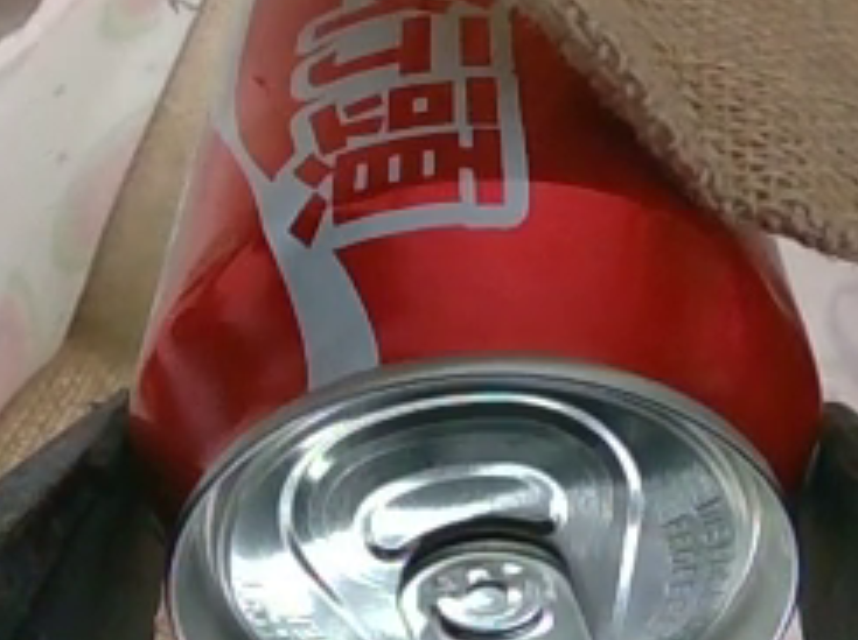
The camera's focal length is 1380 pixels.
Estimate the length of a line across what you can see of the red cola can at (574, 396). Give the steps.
True size ≈ 5.8 cm
Edges: (170, 262), (798, 471)
Size in pixels = √((798 - 170)² + (471 - 262)²) = 662 px
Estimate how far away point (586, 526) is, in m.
0.11
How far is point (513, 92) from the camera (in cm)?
12.0
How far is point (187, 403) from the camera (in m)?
0.11
